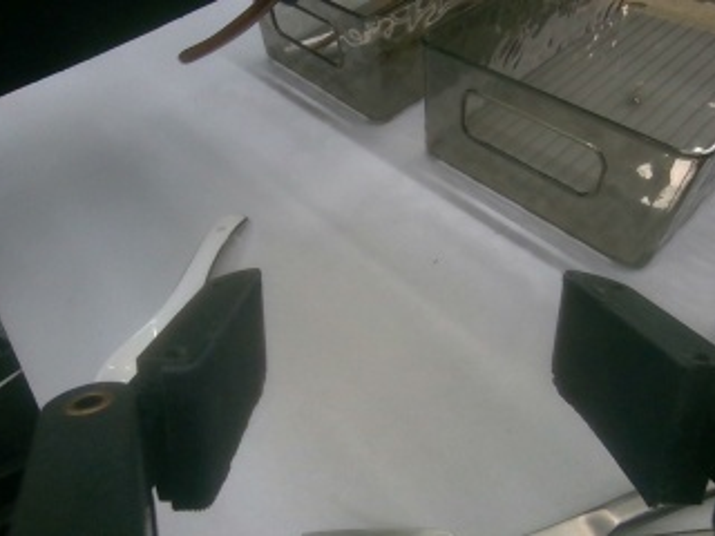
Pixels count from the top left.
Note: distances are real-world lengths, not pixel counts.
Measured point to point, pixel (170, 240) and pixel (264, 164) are 8 cm apart.
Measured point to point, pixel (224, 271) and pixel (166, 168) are 11 cm apart.
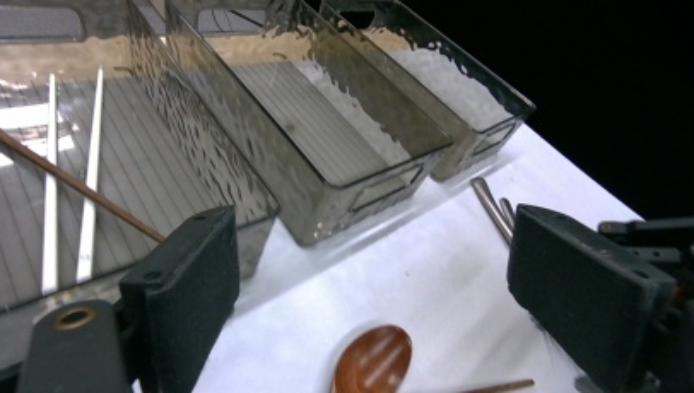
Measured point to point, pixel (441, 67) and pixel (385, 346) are 42 cm apart.
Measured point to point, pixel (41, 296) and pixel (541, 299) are 18 cm apart.
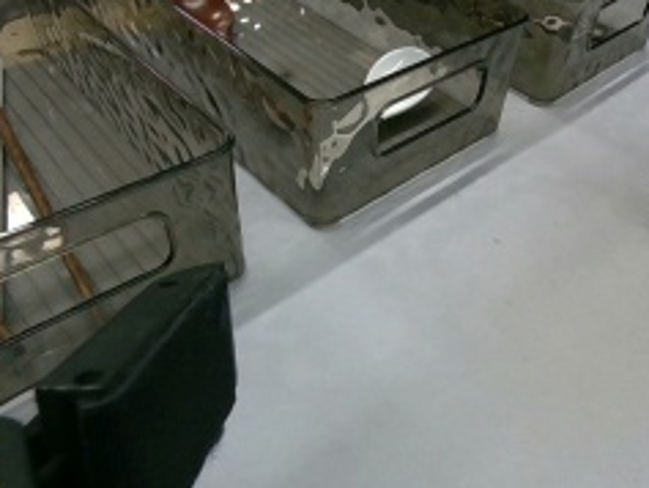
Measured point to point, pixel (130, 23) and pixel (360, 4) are 16 cm apart.
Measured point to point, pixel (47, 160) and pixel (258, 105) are 13 cm apart.
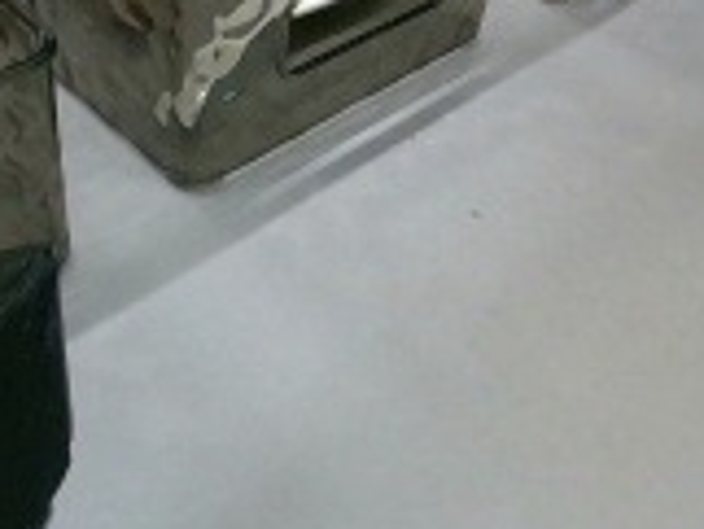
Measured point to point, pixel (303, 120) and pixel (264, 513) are 14 cm apart.
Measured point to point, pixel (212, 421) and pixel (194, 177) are 9 cm apart.
